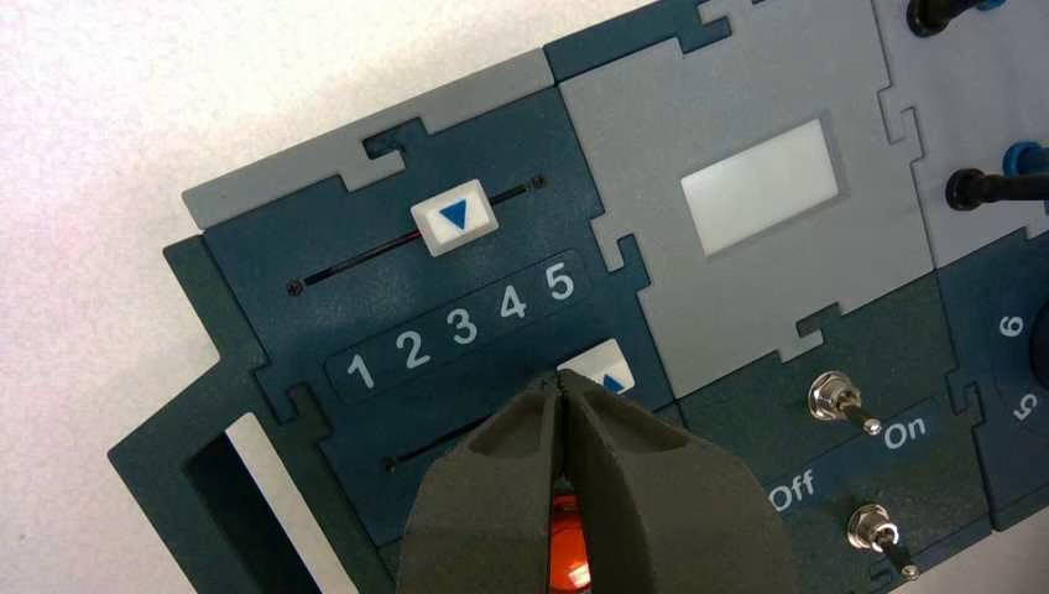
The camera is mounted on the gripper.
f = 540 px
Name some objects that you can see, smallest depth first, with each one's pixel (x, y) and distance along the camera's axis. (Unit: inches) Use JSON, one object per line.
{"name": "puzzle-piece control panel", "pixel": [807, 238], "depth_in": 6.5}
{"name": "metal toggle switch", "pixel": [833, 395], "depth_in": 6.7}
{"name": "blue plug", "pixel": [1028, 157], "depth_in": 6.8}
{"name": "metal toggle switch", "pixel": [870, 526], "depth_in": 7.1}
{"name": "black rotary knob", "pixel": [1039, 338], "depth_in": 7.3}

